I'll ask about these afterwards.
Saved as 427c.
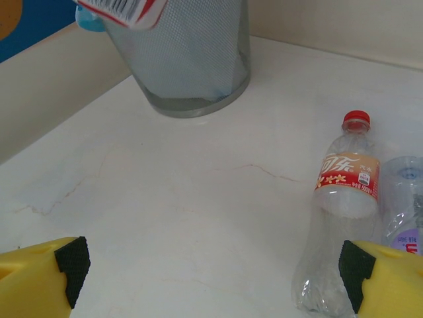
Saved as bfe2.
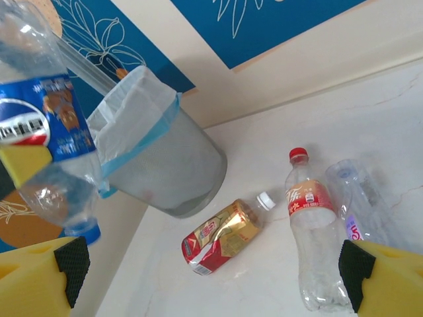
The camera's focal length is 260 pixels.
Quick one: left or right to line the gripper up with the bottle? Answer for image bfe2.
Right

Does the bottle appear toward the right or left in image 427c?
Right

